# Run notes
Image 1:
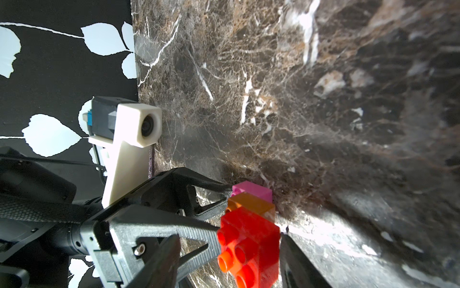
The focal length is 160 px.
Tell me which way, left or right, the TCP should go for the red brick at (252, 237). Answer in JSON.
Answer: {"estimate": "right"}
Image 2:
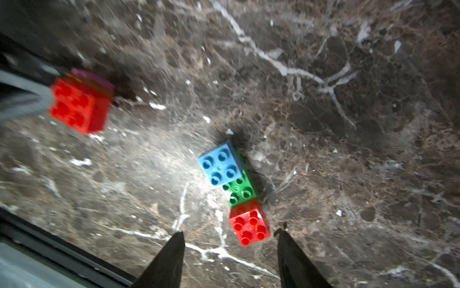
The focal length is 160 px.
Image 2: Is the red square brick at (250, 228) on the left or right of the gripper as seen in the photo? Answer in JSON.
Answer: {"estimate": "right"}
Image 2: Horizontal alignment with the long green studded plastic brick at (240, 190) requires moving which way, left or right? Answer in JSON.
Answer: {"estimate": "right"}
